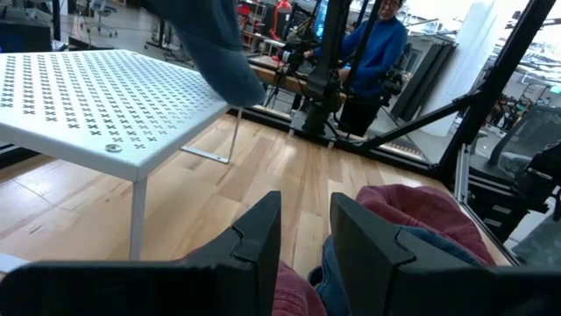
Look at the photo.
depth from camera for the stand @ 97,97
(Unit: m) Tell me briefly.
0.251 metres or so.
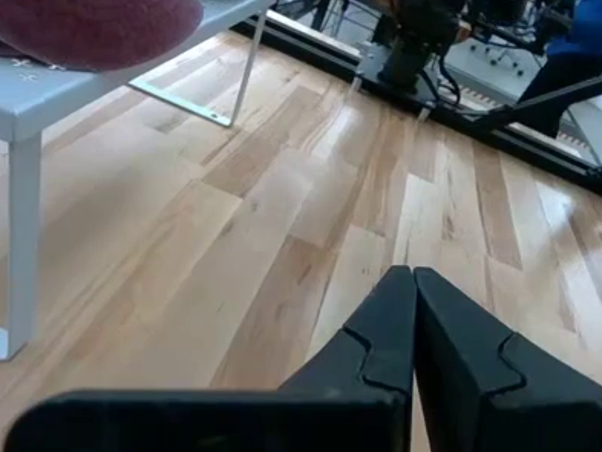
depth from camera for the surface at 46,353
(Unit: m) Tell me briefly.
0.262 metres or so.
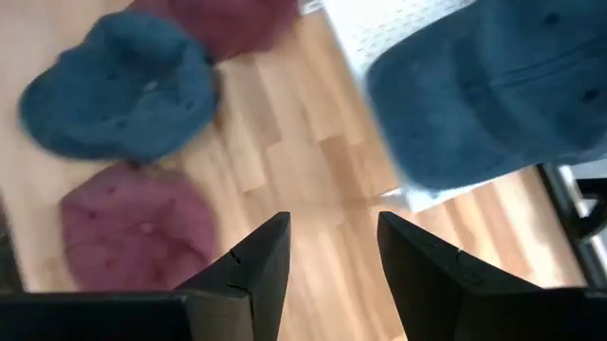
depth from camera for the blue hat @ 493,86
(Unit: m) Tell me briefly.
0.247 metres or so.
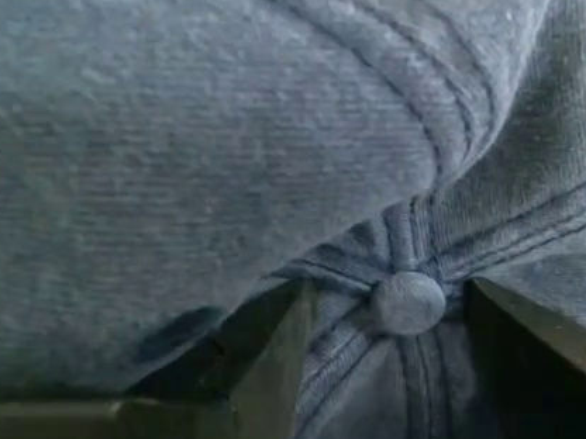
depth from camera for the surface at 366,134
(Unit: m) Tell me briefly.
0.077 metres or so.
